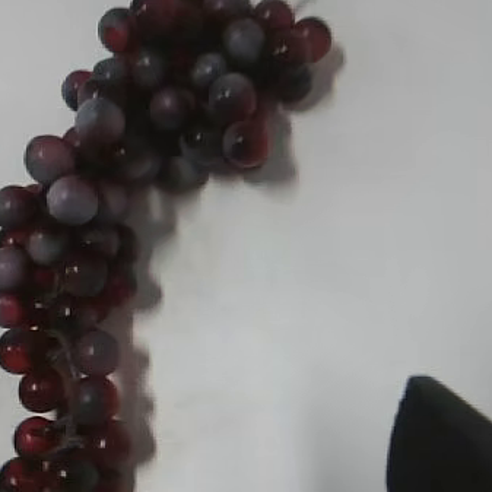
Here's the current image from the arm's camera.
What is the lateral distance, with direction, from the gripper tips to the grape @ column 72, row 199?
1.5 in left
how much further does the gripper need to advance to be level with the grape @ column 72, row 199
Approximately 5.3 in
